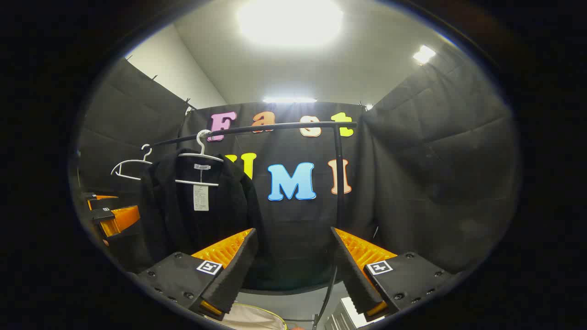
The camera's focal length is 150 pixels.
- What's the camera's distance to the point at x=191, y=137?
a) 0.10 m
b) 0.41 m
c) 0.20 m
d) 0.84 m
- b
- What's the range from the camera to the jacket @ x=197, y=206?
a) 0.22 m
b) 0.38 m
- b
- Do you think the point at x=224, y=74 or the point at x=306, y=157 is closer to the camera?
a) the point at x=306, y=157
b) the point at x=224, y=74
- a
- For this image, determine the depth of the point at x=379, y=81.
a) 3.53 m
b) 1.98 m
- b
